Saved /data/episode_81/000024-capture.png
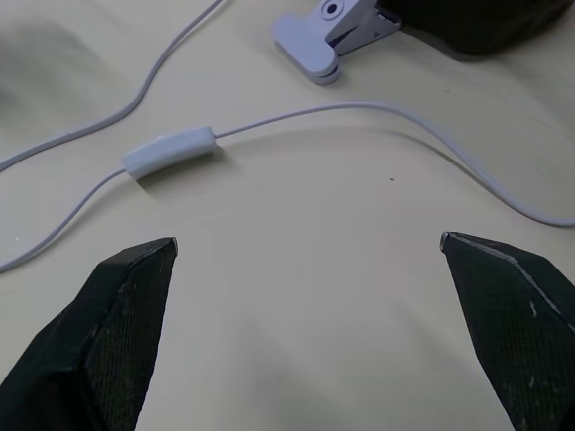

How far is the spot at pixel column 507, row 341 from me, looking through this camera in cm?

roughly 7.7 cm

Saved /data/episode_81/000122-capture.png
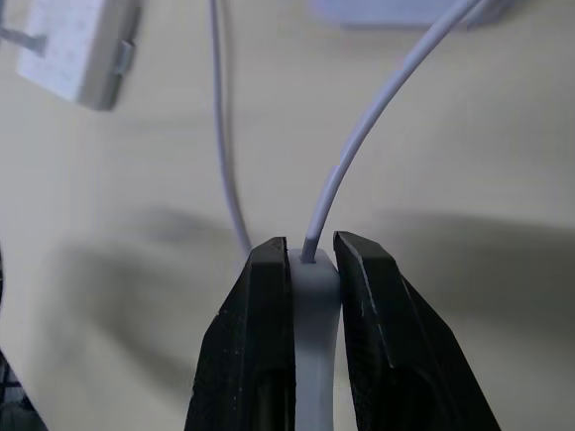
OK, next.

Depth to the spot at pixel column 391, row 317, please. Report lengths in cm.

roughly 6.7 cm

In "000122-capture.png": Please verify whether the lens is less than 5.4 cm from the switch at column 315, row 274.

no

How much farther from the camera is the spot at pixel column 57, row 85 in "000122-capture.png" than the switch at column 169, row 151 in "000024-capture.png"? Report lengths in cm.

4.6 cm

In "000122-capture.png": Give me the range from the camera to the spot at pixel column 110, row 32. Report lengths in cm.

roughly 26.6 cm

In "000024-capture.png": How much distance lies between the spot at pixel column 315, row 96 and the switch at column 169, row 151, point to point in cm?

roughly 11.4 cm

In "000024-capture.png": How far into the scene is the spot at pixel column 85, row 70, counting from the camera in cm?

roughly 30.1 cm

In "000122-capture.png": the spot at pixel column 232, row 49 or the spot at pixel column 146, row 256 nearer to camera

the spot at pixel column 232, row 49

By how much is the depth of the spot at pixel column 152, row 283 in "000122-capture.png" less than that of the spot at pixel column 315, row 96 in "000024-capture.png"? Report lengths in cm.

5.0 cm

